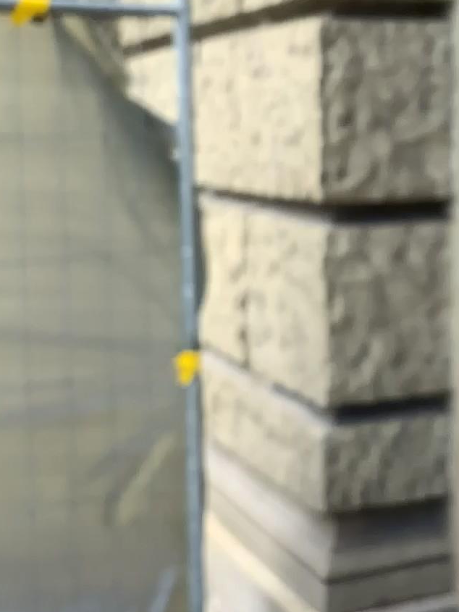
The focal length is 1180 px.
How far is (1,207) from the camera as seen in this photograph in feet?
9.58

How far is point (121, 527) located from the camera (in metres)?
3.24

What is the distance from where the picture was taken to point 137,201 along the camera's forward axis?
3.00m

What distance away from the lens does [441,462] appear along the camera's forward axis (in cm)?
309

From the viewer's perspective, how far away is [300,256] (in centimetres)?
303

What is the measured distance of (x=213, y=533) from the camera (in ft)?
11.0

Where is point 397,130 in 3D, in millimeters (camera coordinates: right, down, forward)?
(419, -435, 2906)

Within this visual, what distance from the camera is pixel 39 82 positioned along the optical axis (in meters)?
2.83

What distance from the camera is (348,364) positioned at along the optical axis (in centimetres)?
295

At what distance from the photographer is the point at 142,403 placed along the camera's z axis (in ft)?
10.4

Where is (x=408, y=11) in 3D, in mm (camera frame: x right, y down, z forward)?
(444, -732, 2872)

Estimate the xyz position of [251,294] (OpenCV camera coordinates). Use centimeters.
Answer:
(6, -3, 321)
